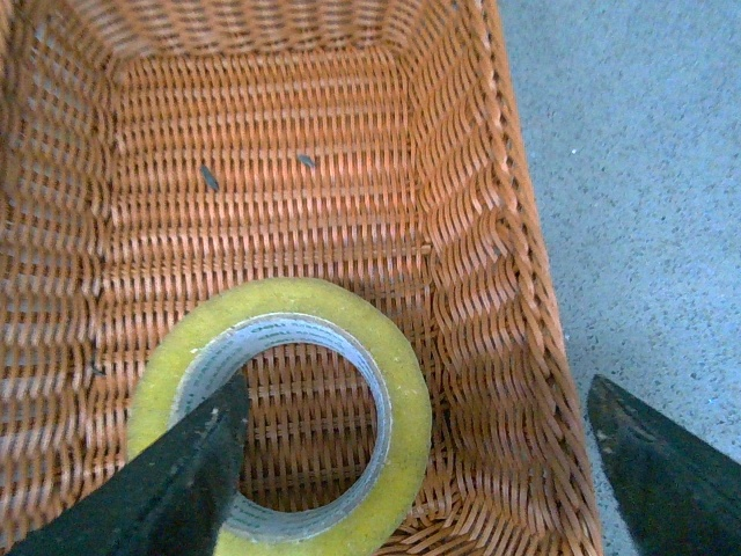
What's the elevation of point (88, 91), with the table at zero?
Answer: 2.2 cm
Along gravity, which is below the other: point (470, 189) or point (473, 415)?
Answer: point (473, 415)
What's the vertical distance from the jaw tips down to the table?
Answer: 12.9 cm
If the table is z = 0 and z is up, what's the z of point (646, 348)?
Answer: 0.0 cm
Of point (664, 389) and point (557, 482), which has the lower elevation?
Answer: point (664, 389)
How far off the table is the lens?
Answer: 23.1 cm
